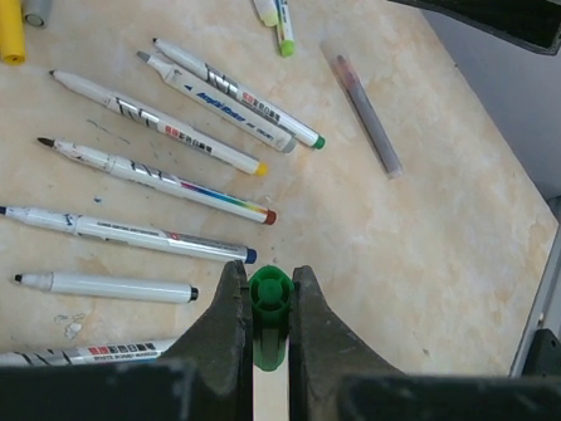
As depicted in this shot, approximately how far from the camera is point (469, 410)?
0.03 metres

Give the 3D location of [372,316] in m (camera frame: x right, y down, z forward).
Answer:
(0.063, 0.072, 0.334)

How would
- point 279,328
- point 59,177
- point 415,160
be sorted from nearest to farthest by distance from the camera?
point 279,328
point 59,177
point 415,160

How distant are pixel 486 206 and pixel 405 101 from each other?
0.421 feet

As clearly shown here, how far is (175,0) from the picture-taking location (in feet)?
1.02

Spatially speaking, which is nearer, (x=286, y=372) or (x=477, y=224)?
(x=286, y=372)

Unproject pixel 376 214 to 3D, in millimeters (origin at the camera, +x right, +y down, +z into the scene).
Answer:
(72, 3, 368)

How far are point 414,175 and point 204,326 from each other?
0.34 meters

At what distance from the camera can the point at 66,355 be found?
0.21 m

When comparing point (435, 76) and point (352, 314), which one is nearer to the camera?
point (352, 314)

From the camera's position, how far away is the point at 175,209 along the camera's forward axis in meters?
0.27

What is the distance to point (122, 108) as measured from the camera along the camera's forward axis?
0.26 metres

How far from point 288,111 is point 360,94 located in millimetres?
72

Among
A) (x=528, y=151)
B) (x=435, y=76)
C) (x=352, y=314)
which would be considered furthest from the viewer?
(x=528, y=151)

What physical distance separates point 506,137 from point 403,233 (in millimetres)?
289

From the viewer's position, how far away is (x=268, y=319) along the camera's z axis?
0.10 m

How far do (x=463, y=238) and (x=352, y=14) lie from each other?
0.22 meters

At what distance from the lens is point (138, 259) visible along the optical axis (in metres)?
0.25

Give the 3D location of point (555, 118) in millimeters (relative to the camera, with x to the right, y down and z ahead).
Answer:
(307, -103, 550)

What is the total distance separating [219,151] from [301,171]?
0.07 meters

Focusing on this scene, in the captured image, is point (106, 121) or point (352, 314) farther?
point (352, 314)

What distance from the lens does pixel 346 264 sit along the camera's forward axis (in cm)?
33.3

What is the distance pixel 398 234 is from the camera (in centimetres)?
37.5
